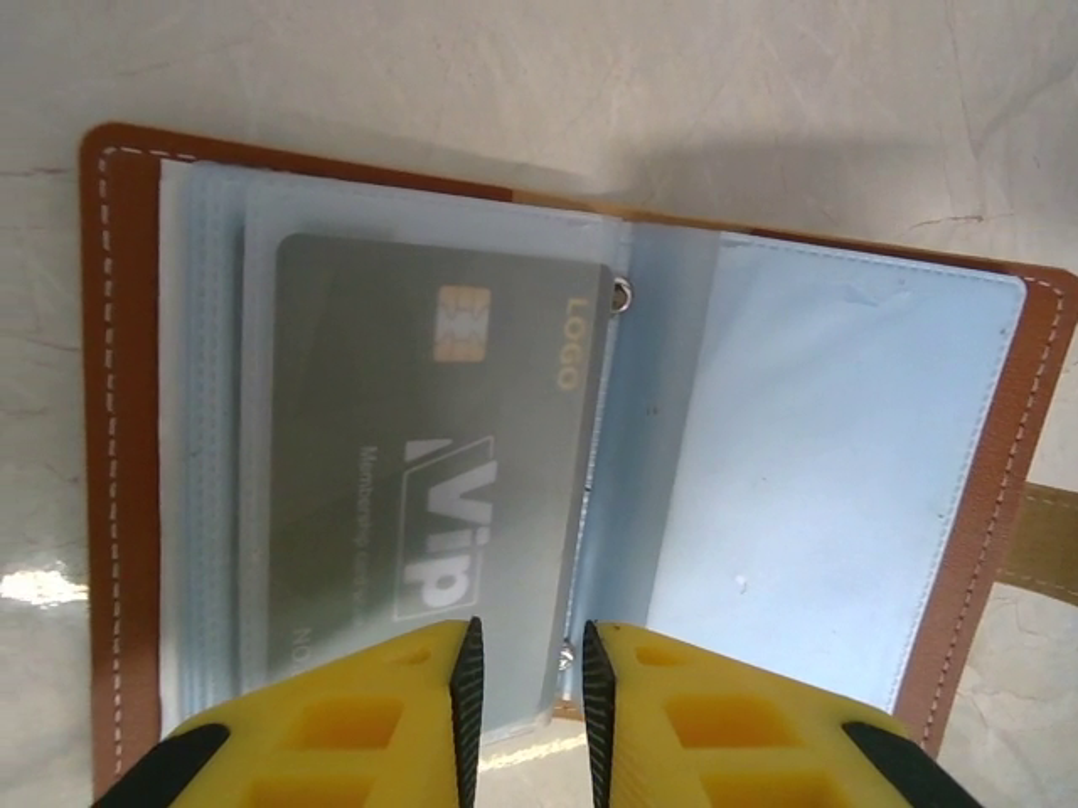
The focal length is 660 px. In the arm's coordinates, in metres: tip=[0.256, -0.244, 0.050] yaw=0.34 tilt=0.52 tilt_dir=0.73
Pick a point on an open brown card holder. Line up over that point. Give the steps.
Open brown card holder: pixel (101, 421)
Going straight down, the gripper lands at: (472, 585)
Offset right in the picture ≈ -0.049 m
Offset up in the picture ≈ 0.034 m
Picture right, in the arm's axes = (cos(yaw), sin(yaw)) = (cos(0.34), sin(0.34)) = (0.943, 0.333)
Picture up, in the arm's axes = (-sin(yaw), cos(yaw)) = (-0.333, 0.943)
Move = offset right × picture right + offset up × picture up = -0.049 × (0.943, 0.333) + 0.034 × (-0.333, 0.943) = (-0.058, 0.016) m
Target = tip + move = (0.256, -0.244) + (-0.058, 0.016) = (0.198, -0.228) m
Distance to move = √((-0.058)² + 0.016²) = 0.060 m
Lined up already (within 0.02 m)? 0.060 ≥ 0.02, so no
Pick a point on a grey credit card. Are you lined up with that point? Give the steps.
Grey credit card: pixel (421, 455)
Going straight down, the gripper lands at: (472, 585)
Offset right in the picture ≈ -0.009 m
Offset up in the picture ≈ 0.025 m
Picture right, in the arm's axes = (cos(yaw), sin(yaw)) = (cos(0.34), sin(0.34)) = (0.943, 0.333)
Picture up, in the arm's axes = (-sin(yaw), cos(yaw)) = (-0.333, 0.943)
Move = offset right × picture right + offset up × picture up = -0.009 × (0.943, 0.333) + 0.025 × (-0.333, 0.943) = (-0.017, 0.021) m
Target = tip + move = (0.256, -0.244) + (-0.017, 0.021) = (0.239, -0.223) m
Distance to move = √((-0.017)² + 0.021²) = 0.027 m
Lined up (within 0.02 m)? 0.027 ≥ 0.02, so no
